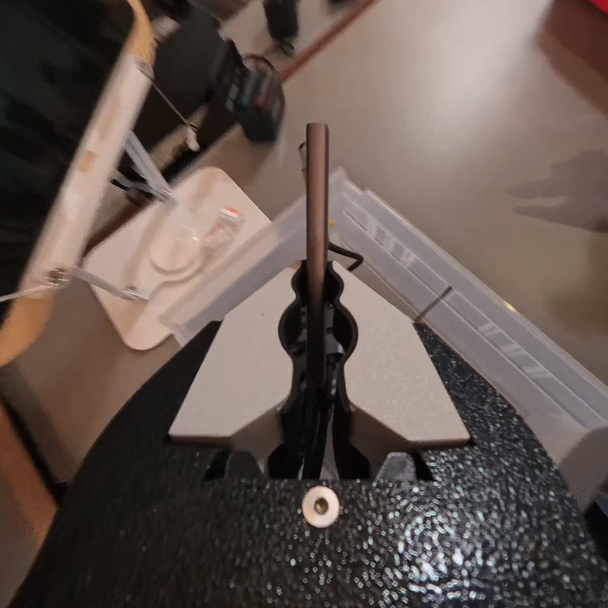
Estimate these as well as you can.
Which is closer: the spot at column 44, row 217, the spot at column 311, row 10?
The nearer one is the spot at column 44, row 217.
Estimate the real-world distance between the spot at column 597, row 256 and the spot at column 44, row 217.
About 51 centimetres.
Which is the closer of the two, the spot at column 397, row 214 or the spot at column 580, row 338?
Going with the spot at column 397, row 214.
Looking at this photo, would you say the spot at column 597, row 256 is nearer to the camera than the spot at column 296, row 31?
yes
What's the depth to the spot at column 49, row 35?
Maybe 22 centimetres.
